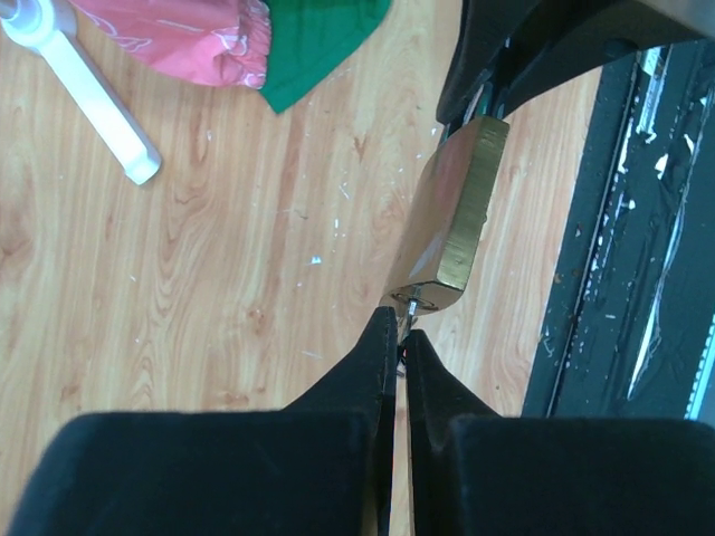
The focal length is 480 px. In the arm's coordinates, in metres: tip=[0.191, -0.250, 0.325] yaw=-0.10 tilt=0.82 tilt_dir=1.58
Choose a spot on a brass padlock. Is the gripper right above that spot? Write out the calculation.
Brass padlock: at (432, 262)
Going straight down, the gripper lands at: (445, 274)
Error right in the picture ~ 0.010 m, ignoring height (the point only appears left of the landing spot because of the viewpoint)
Error up in the picture ~ 0.022 m
Picture right, in the arm's axes = (cos(yaw), sin(yaw)) = (cos(-0.10), sin(-0.10)) = (0.995, -0.100)
Picture up, in the arm's axes = (-sin(yaw), cos(yaw)) = (0.100, 0.995)
Move = error right * picture right + error up * picture up = 0.010 * (0.995, -0.100) + 0.022 * (0.100, 0.995) = (0.012, 0.021) m
Goal = tip + move = (0.191, -0.250) + (0.012, 0.021) = (0.203, -0.229) m
Length of the move = sqrt(0.012**2 + 0.021**2) = 0.024 m
Lined up (within 0.02 m)? 0.024 >= 0.02, so no
